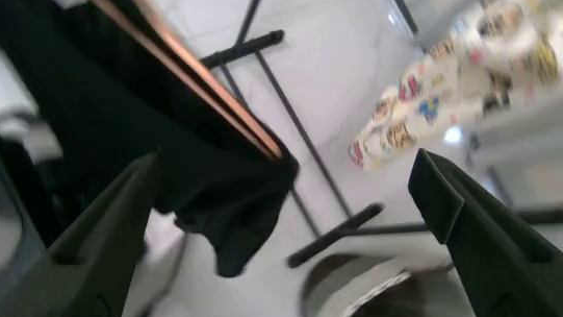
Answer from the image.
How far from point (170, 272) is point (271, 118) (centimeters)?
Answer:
60.9 cm
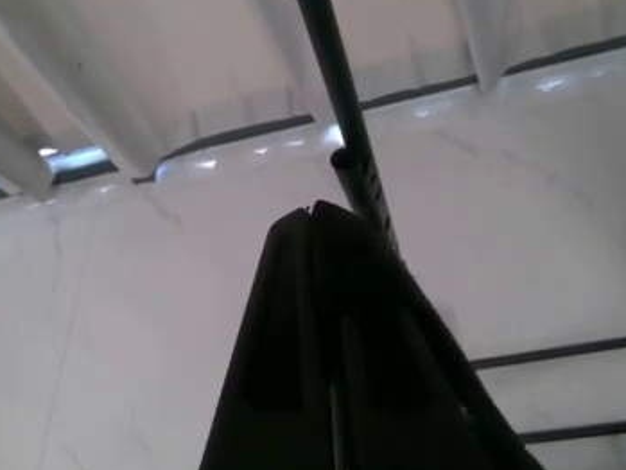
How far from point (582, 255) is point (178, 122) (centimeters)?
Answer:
98.7 cm
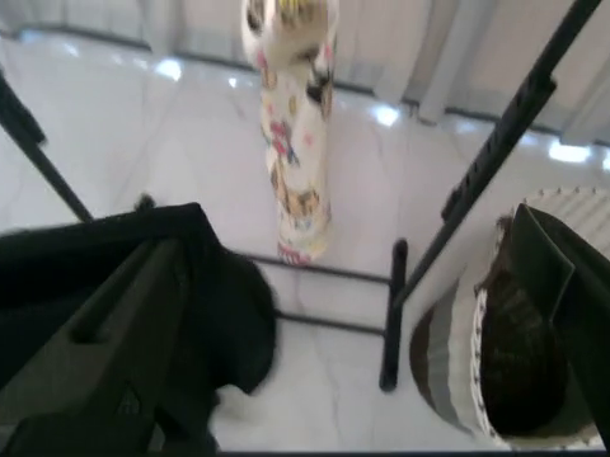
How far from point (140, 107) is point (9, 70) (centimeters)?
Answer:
44.6 cm
